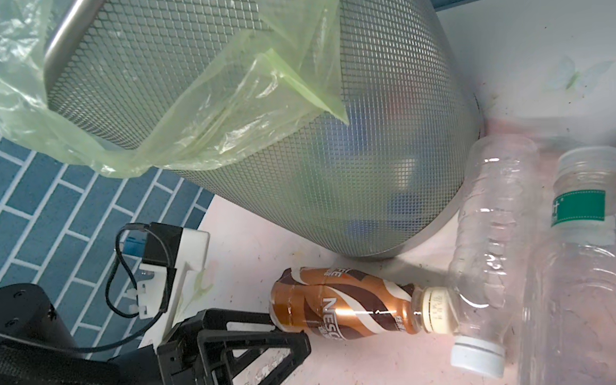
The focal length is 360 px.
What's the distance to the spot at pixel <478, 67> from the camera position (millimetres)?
around 375 mm
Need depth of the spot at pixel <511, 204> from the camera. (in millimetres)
around 266 mm
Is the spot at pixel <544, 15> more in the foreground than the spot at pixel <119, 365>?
no
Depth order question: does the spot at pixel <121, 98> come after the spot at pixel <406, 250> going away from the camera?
no
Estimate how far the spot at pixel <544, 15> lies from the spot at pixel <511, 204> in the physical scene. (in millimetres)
around 203 mm
